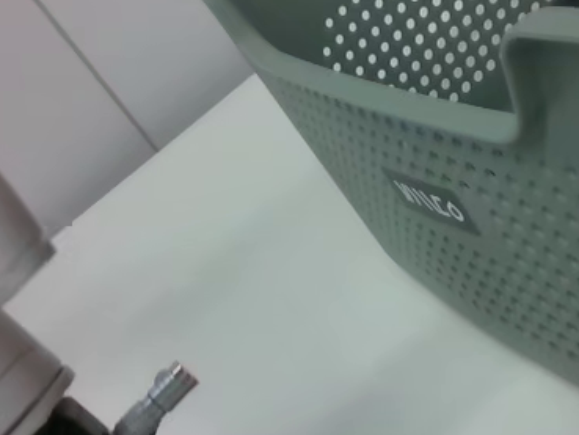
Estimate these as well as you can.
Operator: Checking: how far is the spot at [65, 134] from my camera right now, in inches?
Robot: about 33.9 in
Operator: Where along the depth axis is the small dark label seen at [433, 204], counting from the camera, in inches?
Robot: about 13.8 in
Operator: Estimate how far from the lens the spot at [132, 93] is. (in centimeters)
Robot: about 87.6 cm
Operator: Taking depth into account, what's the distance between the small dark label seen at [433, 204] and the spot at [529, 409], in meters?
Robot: about 0.105 m
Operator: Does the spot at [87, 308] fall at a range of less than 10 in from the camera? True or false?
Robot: false
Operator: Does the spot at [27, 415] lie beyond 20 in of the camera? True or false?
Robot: false
